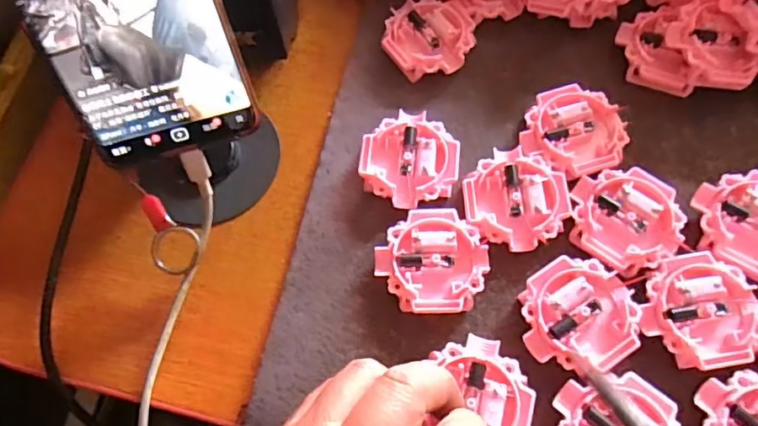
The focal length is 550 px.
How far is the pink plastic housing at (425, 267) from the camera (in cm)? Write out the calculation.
Endpoints: (374, 263), (489, 263)
Actual size ≈ 5.8 cm
Size in pixels = 489 − 374 = 115 px
Distance = focal length × actual size / size in pixels = 550 × 5.8 / 115 = 27.7 cm
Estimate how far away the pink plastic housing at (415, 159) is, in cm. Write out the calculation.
Endpoints: (359, 157), (459, 157)
Actual size ≈ 5.5 cm
Size in pixels = 459 − 359 = 100 px
Distance = focal length × actual size / size in pixels = 550 × 5.5 / 100 = 30.2 cm
